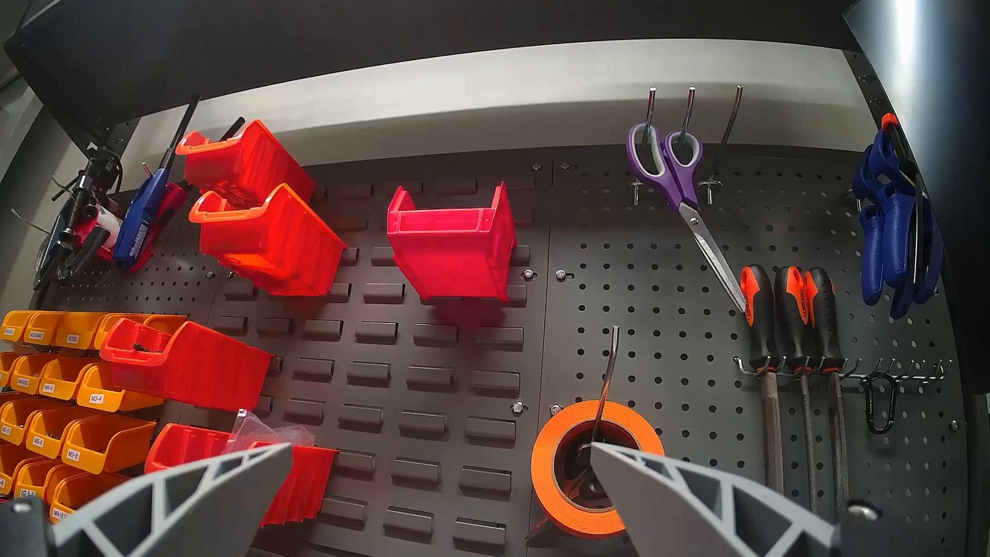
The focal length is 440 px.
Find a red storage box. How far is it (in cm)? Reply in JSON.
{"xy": [202, 368], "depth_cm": 43.3}
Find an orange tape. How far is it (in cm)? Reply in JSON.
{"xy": [589, 524], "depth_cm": 34.6}
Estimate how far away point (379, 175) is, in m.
0.60
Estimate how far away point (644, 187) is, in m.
0.50
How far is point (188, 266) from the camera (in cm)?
64.5
